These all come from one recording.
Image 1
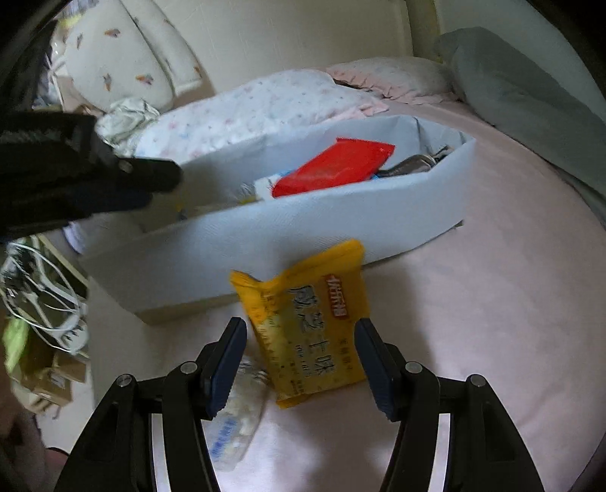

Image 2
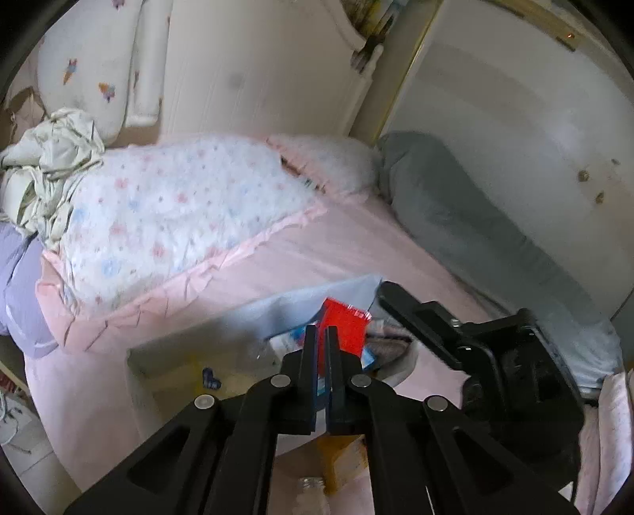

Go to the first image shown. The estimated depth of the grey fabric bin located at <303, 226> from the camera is 12 centimetres.
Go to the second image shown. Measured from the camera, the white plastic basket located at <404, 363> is 26 centimetres away.
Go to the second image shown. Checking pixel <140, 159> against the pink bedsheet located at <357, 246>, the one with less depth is pixel <140, 159>.
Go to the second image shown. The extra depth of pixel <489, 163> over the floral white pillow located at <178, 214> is 45 centimetres.
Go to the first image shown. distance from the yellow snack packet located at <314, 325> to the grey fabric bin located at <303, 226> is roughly 5 centimetres
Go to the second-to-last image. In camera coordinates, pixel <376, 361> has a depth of 8 centimetres.
